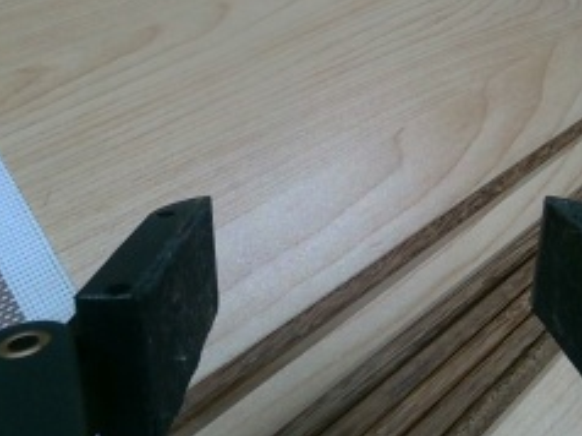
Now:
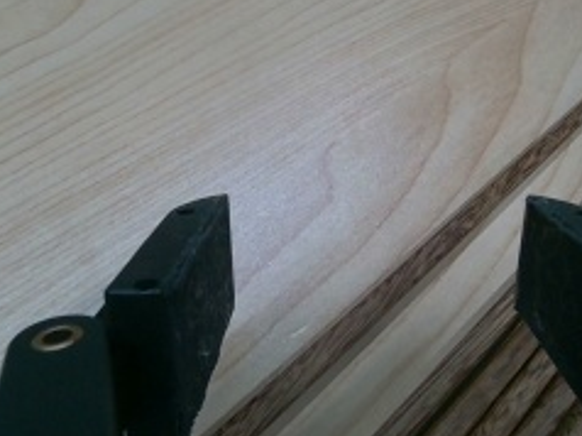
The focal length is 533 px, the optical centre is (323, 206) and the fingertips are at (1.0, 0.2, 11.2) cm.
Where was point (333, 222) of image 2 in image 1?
[403, 179]
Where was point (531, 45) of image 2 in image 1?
[551, 73]
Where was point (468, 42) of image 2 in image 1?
[502, 68]
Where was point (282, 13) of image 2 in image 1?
[366, 36]
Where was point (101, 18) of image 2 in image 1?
[237, 29]
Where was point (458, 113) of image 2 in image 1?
[493, 116]
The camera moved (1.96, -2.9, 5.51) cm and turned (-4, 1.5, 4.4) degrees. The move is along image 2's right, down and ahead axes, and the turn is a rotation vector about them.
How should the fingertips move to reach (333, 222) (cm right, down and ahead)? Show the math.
Match in image 1: (403, 179)
Lens distortion: small
Corrected for the turn = (403, 179) rotated by (4, -1.5, -4.4) degrees = (386, 136)
Disparity in y = 136 − 222 = -86 px
Pixels from centre = 136 − 206 = -70 px
Depth = (focal length × move down − pixels from centre × move ahead) ÷ disparity = (533 × (-2.9) − (-70) × 5.51) ÷ (-86) = (-1545.7 − (-385.7)) ÷ (-86) = -1160 ÷ (-86) = 13.5 cm
Right of the camera = (x − centre x) × depth ÷ focal length = (333 − 323) × 13.5 ÷ 533 = 0.3 cm
Down from the camera = (y − centre y) × depth ÷ focal length = (222 − 206) × 13.5 ÷ 533 = 0.4 cm
Offset = (right, down, depth) − fingertips = (0.3, 0.4, 13.5) − (1.0, 0.2, 11.2) = (-0.7, 0.2, 2.3) cm
Between the fingers? no
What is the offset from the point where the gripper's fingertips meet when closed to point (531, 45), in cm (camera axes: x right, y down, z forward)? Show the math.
Match in image 1: (551, 73)
Lens distortion: small
Corrected for the turn = (551, 73) rotated by (4, -1.5, -4.4) degrees = (527, 17)
Disparity in y = 17 − 45 = -28 px
Pixels from centre = 17 − 206 = -189 px
Depth = (focal length × move down − pixels from centre × move ahead) ÷ disparity = (533 × (-2.9) − (-189) × 5.51) ÷ (-28) = (-1545.7 − (-1041.39)) ÷ (-28) = -504.31 ÷ (-28) = 18.0 cm
Right of the camera = (x − centre x) × depth ÷ focal length = (531 − 323) × 18.0 ÷ 533 = 7.0 cm
Down from the camera = (y − centre y) × depth ÷ focal length = (45 − 206) × 18.0 ÷ 533 = -5.4 cm
Offset = (right, down, depth) − fingertips = (7.0, -5.4, 18.0) − (1.0, 0.2, 11.2) = (6.0, -5.6, 6.8) cm
Between the fingers? no
